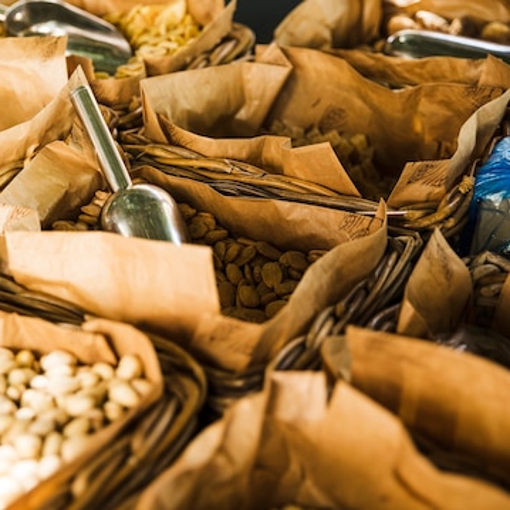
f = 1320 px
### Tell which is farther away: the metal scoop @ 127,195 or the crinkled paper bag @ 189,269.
The metal scoop.

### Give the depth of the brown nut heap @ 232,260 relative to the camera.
1.077 metres.

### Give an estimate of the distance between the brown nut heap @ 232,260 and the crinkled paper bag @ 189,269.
0.161 metres.

